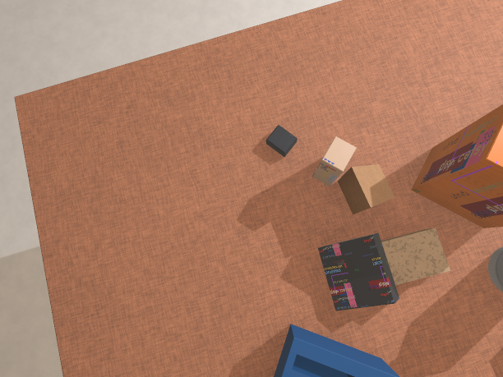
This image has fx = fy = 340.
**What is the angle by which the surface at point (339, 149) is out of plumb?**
Approx. 90 degrees

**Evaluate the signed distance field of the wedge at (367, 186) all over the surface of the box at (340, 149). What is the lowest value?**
Approx. 0.6 cm

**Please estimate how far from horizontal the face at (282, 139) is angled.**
Approx. 0 degrees

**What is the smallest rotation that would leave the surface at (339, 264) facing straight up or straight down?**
Approx. 33 degrees

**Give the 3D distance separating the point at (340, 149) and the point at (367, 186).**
Approx. 6.0 cm

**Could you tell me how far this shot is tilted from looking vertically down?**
Approx. 10 degrees

